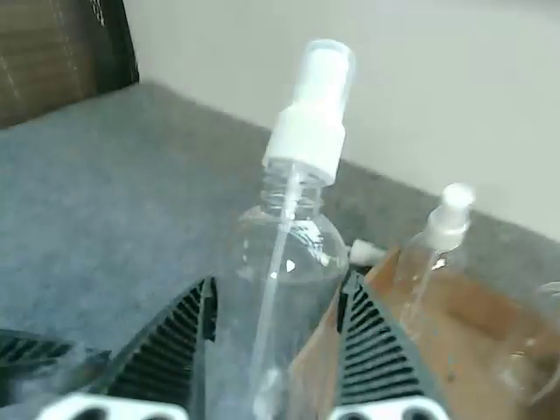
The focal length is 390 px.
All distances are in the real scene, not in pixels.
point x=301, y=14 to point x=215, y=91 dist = 21 cm
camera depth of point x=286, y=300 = 13 cm
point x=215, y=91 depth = 61 cm
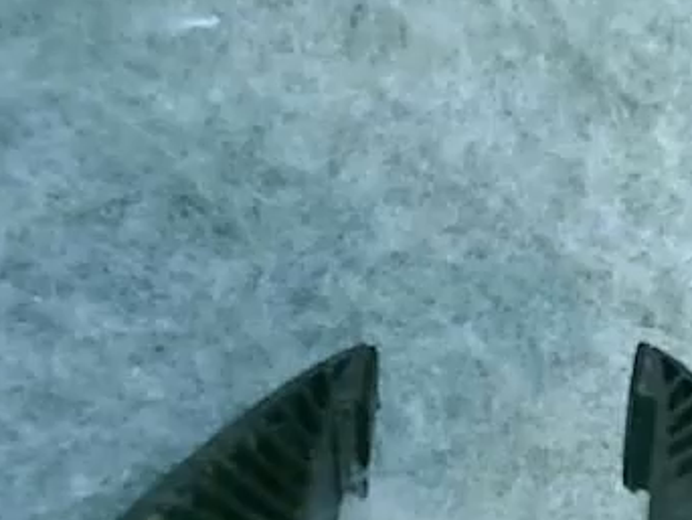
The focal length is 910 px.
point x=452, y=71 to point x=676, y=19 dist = 4 cm
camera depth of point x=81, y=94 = 13 cm
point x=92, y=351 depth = 13 cm
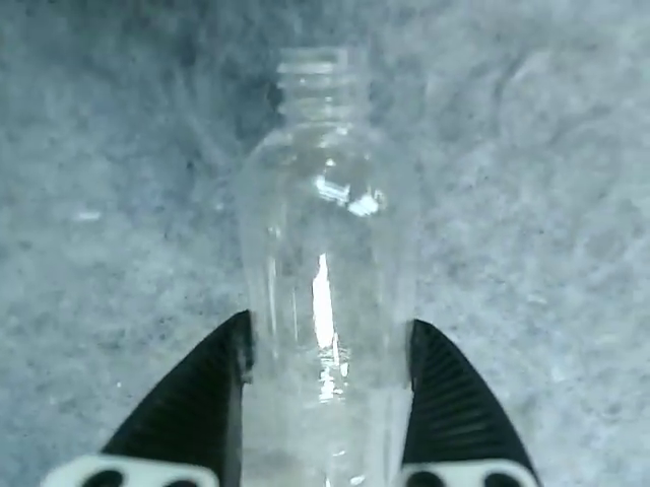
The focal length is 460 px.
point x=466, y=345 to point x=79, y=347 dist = 12 cm
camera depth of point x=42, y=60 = 11 cm
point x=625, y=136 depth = 11 cm
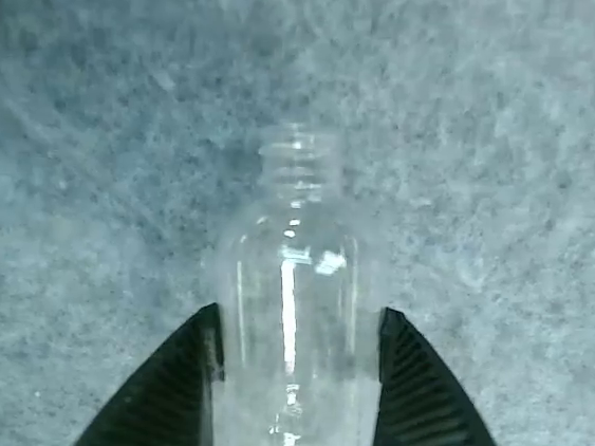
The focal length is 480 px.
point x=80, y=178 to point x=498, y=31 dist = 11 cm
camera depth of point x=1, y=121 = 13 cm
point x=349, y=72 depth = 12 cm
